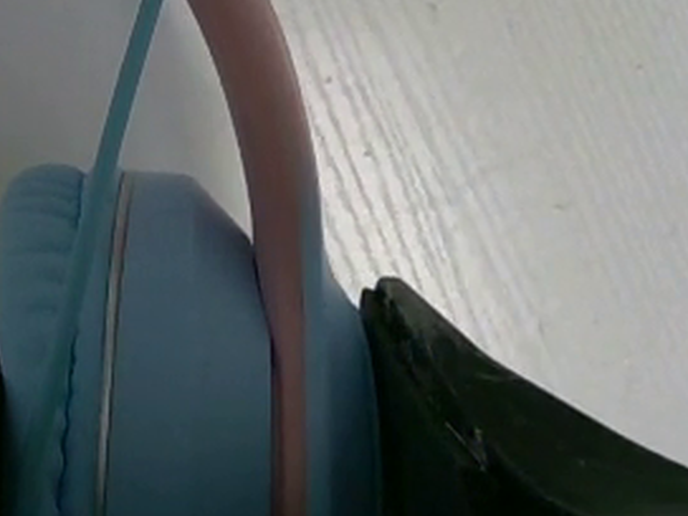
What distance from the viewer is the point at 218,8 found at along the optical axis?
121 millimetres

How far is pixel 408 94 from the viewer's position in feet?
0.87

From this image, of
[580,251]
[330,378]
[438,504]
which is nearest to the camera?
[438,504]

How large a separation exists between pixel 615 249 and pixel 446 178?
5.1 centimetres

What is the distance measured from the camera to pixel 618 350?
0.29 m

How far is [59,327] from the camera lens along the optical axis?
0.11 metres

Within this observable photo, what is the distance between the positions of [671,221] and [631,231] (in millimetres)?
12

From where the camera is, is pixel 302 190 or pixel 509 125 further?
pixel 509 125

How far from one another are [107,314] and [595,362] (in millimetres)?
205

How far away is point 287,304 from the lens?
119mm

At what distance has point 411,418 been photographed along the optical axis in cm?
10.7

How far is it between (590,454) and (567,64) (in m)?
0.20

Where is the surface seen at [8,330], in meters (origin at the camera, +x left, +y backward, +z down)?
(0.038, -0.109, 0.008)

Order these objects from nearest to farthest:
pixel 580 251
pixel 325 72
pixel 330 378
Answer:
pixel 330 378
pixel 325 72
pixel 580 251

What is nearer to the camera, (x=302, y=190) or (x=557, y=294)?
(x=302, y=190)

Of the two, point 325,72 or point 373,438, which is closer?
point 373,438

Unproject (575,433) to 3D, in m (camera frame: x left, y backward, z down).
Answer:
(-0.020, -0.092, 0.015)

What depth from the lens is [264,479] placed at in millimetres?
112

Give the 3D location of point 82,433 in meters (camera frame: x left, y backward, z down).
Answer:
(0.027, -0.103, 0.018)

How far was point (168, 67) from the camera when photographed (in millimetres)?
252

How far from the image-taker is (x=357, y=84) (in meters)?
0.26

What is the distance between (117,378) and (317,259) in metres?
0.03
